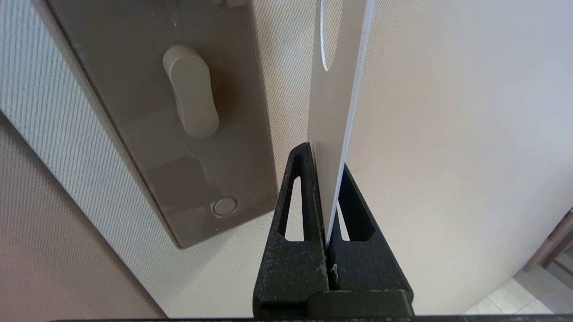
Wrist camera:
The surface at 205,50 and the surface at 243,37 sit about 2 cm from each other.
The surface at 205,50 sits 12 cm from the camera.
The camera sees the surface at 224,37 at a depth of 12 cm.
